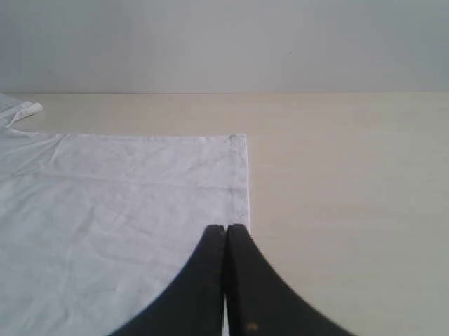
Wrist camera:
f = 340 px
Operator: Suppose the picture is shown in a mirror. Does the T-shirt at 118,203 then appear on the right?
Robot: yes
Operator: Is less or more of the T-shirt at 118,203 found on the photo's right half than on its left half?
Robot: less
